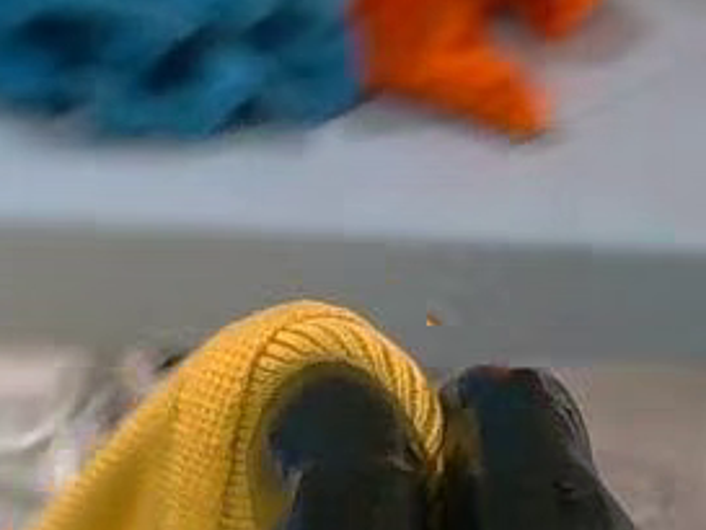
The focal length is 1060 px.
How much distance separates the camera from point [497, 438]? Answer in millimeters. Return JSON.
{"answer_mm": 80}

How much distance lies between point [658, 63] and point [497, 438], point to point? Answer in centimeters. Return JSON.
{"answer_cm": 36.7}

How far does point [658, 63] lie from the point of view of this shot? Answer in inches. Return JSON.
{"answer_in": 16.5}

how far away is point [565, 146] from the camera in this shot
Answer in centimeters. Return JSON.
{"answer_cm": 33.8}

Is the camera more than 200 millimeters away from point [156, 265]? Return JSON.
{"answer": true}

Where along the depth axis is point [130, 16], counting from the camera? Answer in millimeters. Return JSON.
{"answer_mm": 278}

